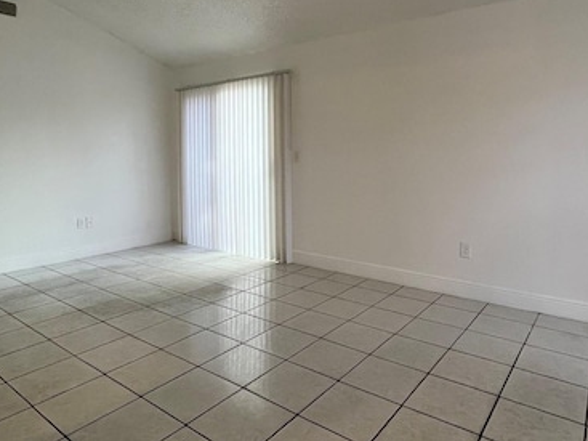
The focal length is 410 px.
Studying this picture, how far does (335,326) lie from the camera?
3.16 meters

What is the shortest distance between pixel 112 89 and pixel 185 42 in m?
1.17

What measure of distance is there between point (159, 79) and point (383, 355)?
4.76 metres

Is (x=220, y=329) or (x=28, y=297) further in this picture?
(x=28, y=297)

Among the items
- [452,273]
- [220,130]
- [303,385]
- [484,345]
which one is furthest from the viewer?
[220,130]

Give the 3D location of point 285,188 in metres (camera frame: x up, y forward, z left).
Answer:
(0.40, 4.71, 0.09)

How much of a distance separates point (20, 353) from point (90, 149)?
2948 mm

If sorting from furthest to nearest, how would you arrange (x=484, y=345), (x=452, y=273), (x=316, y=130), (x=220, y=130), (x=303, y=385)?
(x=220, y=130)
(x=316, y=130)
(x=452, y=273)
(x=484, y=345)
(x=303, y=385)

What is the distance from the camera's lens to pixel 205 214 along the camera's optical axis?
5692 millimetres

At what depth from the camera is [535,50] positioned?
2996 mm

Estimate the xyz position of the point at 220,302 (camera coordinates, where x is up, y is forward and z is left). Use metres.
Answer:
(-0.66, 3.69, 0.63)

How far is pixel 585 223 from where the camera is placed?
3.03 m

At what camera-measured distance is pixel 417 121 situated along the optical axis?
145 inches

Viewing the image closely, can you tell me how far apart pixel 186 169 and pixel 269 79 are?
6.41 ft

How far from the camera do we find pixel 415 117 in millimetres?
3676

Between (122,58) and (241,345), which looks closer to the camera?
(241,345)

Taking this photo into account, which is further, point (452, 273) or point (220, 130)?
point (220, 130)

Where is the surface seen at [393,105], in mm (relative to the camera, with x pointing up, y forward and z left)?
(1120, 3791, -949)

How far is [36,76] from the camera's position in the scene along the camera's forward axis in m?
4.47

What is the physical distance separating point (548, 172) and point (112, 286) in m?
3.97

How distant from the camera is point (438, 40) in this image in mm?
3428

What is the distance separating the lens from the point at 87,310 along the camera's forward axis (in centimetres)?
355

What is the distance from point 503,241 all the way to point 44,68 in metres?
5.06
